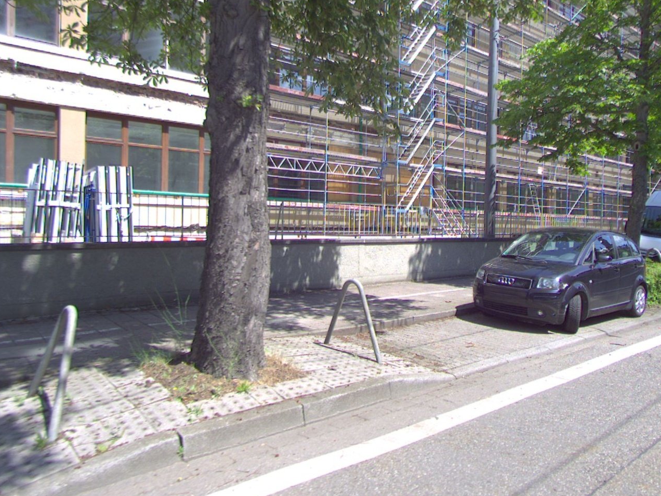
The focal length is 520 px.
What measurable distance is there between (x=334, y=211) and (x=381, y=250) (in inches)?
426

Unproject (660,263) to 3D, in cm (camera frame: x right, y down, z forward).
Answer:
(699, 32, 1076)

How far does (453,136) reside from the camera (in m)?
27.0

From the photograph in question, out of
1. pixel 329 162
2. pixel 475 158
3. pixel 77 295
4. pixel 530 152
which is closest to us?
pixel 77 295

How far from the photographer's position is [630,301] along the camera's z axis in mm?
8896

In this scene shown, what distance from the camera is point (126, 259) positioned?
8.08 m

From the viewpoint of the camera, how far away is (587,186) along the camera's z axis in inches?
1325

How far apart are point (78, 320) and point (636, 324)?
857 cm

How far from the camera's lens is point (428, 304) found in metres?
8.89

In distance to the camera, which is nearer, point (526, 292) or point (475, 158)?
point (526, 292)

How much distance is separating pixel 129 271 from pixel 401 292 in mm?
5007

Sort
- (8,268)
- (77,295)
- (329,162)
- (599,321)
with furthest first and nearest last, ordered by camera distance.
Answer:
(329,162), (599,321), (77,295), (8,268)

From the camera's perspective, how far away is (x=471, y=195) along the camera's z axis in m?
28.6

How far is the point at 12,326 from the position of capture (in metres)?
6.64

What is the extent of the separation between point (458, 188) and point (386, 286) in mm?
18267

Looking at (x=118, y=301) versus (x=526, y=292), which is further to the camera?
(x=118, y=301)

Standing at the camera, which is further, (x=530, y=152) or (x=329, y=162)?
(x=530, y=152)

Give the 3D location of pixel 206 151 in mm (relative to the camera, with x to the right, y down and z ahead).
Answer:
(-4470, -3381, 18695)

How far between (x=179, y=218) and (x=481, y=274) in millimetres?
12334

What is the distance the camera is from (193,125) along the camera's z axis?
18.3 metres

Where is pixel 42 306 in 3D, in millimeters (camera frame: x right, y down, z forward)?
(-4044, 786, 7407)

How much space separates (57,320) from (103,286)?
995mm

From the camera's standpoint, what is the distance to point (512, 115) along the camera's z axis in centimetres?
1196
